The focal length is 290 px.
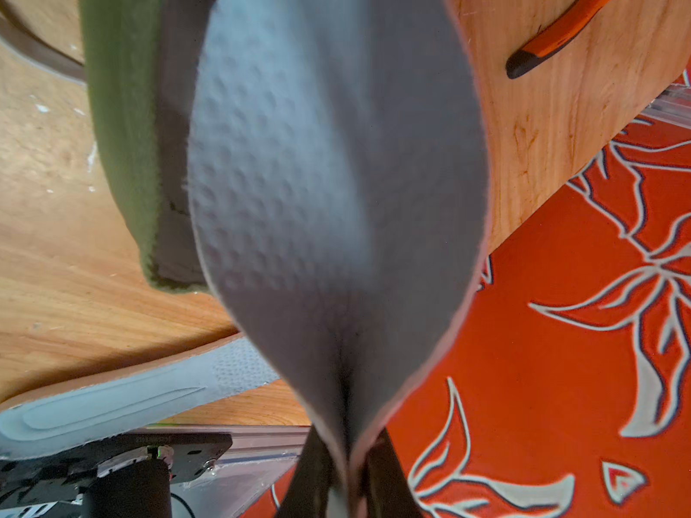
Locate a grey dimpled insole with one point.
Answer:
[337,202]

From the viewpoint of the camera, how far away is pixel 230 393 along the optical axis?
0.933ft

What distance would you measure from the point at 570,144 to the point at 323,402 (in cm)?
42.9

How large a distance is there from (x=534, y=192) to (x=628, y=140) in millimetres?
237

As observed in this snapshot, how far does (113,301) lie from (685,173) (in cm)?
67.6

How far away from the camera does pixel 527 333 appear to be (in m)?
0.418

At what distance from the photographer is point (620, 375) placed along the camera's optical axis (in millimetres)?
353

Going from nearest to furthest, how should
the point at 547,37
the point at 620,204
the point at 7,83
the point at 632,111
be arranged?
the point at 7,83, the point at 547,37, the point at 632,111, the point at 620,204

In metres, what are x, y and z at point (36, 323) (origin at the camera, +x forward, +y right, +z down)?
(0.165, -0.174, 0.034)

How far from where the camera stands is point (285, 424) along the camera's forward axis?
0.406 meters

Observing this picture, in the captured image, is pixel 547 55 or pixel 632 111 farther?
pixel 632 111

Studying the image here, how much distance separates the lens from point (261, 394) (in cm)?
33.0

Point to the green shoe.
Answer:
(126, 134)

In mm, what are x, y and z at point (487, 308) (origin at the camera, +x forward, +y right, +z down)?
(458, 223, 72)

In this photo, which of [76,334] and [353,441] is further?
[76,334]

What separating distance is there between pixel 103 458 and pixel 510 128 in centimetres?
46.4

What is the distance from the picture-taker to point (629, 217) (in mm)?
413

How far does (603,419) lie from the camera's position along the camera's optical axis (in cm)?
34.6

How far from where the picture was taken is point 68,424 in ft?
0.690
